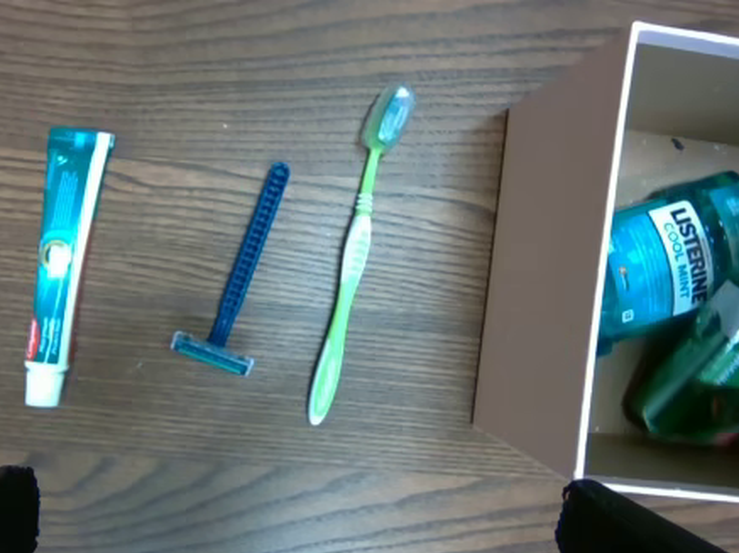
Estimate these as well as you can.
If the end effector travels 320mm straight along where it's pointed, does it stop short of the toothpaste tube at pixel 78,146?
No.
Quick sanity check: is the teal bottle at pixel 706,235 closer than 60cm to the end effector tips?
Yes.
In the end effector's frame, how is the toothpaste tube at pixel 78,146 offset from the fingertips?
Move the gripper 11.3cm left, 2.2cm up and 22.0cm forward.
